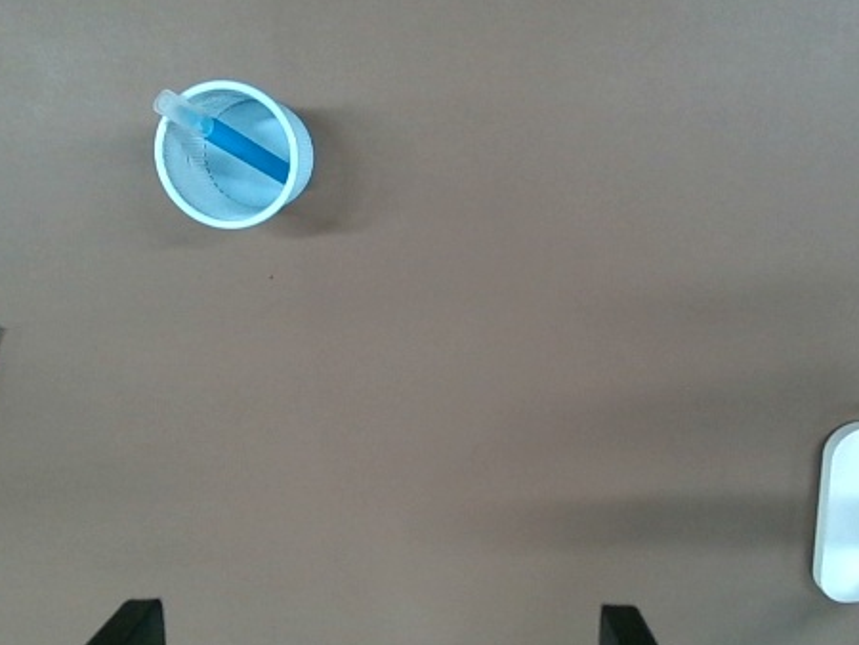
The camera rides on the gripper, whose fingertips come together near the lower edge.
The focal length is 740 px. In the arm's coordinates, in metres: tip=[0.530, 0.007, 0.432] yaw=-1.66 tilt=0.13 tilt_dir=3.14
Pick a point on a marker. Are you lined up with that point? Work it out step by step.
Marker: pixel (245, 149)
Where the gripper would land: (411, 296)
Error right in the picture ≈ -0.107 m
Error up in the picture ≈ 0.113 m
Picture right, in the arm's axes = (cos(yaw), sin(yaw)) = (cos(-1.66), sin(-1.66)) = (-0.089, -0.996)
Picture up, in the arm's axes = (-sin(yaw), cos(yaw)) = (0.996, -0.089)
Move = error right × picture right + error up × picture up = -0.107 × (-0.089, -0.996) + 0.113 × (0.996, -0.089) = (0.122, 0.097) m
Target = tip + move = (0.530, 0.007) + (0.122, 0.097) = (0.652, 0.104) m
Distance to move = √(0.122² + 0.097²) = 0.156 m
Lined up (within 0.02 m)? 0.156 ≥ 0.02, so no
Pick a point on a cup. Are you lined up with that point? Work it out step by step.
Cup: pixel (188, 189)
Where the gripper would land: (411, 296)
Error right in the picture ≈ -0.146 m
Error up in the picture ≈ 0.087 m
Picture right, in the arm's axes = (cos(yaw), sin(yaw)) = (cos(-1.66), sin(-1.66)) = (-0.089, -0.996)
Picture up, in the arm's axes = (-sin(yaw), cos(yaw)) = (0.996, -0.089)
Move = error right × picture right + error up × picture up = -0.146 × (-0.089, -0.996) + 0.087 × (0.996, -0.089) = (0.100, 0.138) m
Target = tip + move = (0.530, 0.007) + (0.100, 0.138) = (0.630, 0.145) m
Distance to move = √(0.100² + 0.138²) = 0.170 m
Lined up (within 0.02 m)? 0.170 ≥ 0.02, so no
